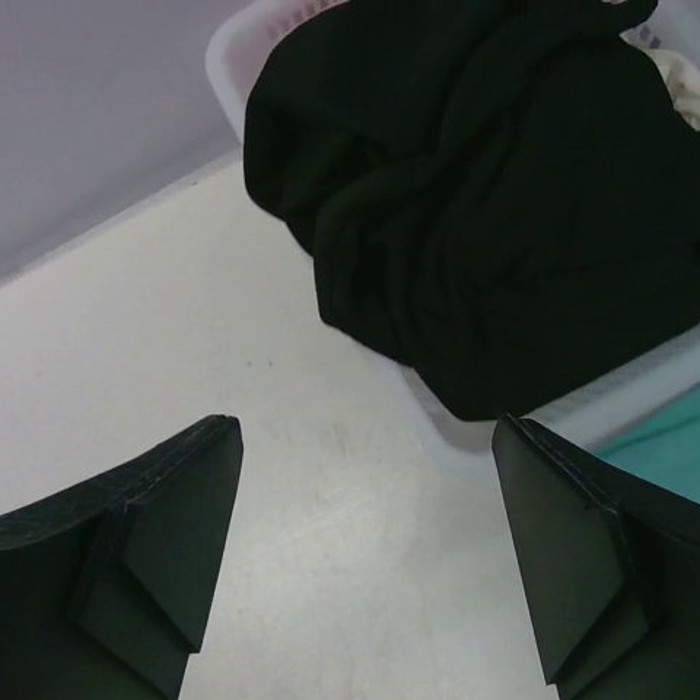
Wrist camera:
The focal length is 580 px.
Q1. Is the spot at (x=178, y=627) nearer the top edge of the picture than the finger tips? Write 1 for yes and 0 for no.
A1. 0.

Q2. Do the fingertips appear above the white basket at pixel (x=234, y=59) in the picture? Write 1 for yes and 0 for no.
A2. 0.

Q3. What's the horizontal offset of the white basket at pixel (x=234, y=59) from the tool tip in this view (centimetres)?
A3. Left 8.7 cm.

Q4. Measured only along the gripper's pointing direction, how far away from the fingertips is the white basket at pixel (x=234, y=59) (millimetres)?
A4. 311 mm.

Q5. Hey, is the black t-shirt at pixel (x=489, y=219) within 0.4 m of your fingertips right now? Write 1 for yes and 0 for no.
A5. 1

